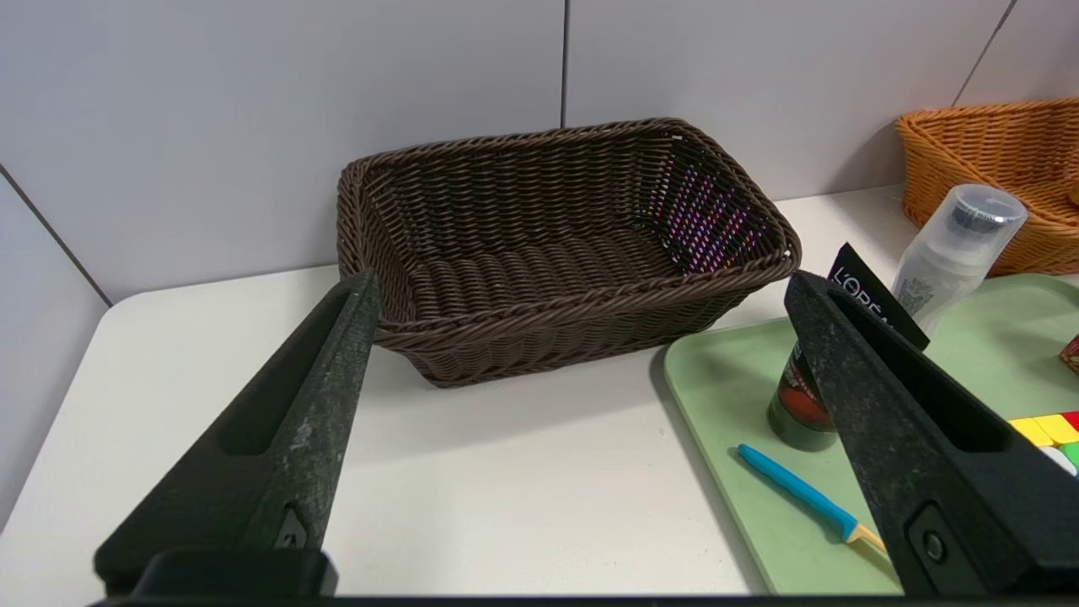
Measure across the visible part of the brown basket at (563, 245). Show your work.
Physical size ≈ 18.8 cm
Opposite edges: (547, 131), (588, 359)
Apparent size = √((588 - 547)² + (359 - 131)²) = 232 px
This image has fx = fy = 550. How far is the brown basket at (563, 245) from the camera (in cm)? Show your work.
Distance = focal length · physical size / apparent size = 550 · 18.8 / 232 = 44.6 cm
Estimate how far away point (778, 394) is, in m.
0.358
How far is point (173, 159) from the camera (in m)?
0.394
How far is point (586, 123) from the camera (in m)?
0.455
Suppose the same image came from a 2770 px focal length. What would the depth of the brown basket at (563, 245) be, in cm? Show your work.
Distance = focal length · physical size / apparent size = 2770 · 18.8 / 232 = 224.5 cm
